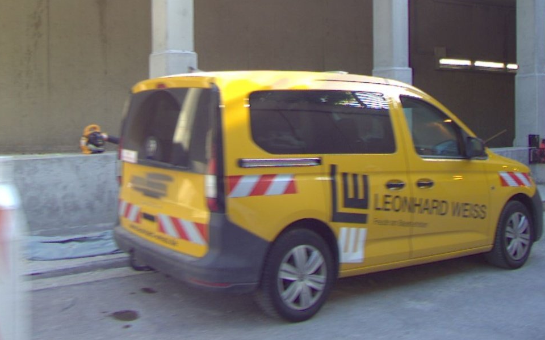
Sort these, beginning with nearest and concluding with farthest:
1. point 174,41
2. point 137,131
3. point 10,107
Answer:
point 137,131 → point 174,41 → point 10,107

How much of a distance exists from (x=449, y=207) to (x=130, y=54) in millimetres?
8060

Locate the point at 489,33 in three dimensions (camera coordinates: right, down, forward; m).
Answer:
(6.91, -4.32, 19.28)

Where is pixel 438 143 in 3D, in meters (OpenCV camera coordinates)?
(1.46, -0.24, 5.39)

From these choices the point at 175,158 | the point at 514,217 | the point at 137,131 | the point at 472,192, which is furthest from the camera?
the point at 514,217

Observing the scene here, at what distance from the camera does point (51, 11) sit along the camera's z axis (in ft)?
33.6

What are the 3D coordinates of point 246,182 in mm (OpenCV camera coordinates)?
(-186, 83, 3854)

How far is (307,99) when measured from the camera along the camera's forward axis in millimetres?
4267

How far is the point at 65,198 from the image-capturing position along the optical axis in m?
6.03

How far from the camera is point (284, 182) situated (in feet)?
13.2

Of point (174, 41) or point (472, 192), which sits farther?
point (174, 41)

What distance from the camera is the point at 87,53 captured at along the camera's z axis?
35.4 feet

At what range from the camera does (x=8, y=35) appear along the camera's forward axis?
32.0ft

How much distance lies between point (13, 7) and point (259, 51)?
5959 millimetres

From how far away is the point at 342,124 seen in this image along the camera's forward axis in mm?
4141

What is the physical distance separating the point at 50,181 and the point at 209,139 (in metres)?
2.95

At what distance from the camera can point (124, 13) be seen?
11.2 m

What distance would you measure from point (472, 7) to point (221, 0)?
9.59m

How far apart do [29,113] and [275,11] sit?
6593 millimetres

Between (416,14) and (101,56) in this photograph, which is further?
(416,14)

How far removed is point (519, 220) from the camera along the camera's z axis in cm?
599

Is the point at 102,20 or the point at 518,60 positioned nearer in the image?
the point at 102,20

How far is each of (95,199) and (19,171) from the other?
37.4 inches
